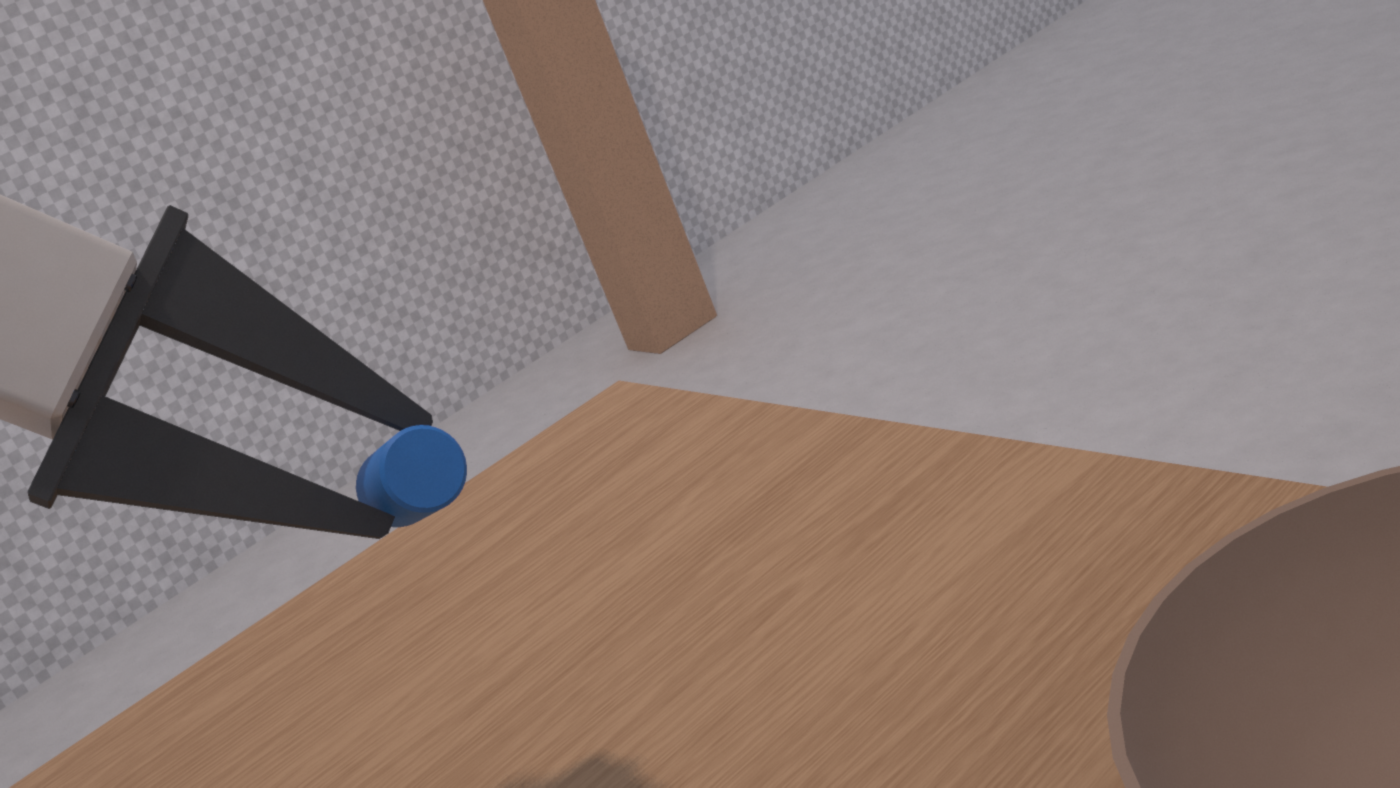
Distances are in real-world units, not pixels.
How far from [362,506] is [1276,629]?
0.807 feet

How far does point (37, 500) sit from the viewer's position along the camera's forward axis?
37.8cm

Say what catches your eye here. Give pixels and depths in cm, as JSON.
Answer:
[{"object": "cylinder", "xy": [413, 474], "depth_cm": 39.9}]

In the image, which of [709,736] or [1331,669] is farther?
[709,736]

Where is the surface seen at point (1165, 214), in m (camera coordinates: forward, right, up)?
(3.151, 1.003, 0.387)

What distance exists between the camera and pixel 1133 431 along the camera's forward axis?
238.5 cm

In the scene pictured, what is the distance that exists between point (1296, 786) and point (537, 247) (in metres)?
3.495

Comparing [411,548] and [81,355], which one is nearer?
[81,355]

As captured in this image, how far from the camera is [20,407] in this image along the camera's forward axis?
0.368m

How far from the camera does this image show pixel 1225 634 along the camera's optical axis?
0.370m

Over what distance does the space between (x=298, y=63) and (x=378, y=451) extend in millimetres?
3122

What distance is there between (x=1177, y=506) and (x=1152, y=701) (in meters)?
0.150

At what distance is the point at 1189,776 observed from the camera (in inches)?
13.30

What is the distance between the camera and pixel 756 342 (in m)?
3.341

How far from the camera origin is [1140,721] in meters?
0.340

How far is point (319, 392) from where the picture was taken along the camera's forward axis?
410mm

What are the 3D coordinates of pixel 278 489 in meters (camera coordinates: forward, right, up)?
(0.400, -0.115, -0.026)

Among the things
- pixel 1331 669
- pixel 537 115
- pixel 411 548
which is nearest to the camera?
pixel 1331 669
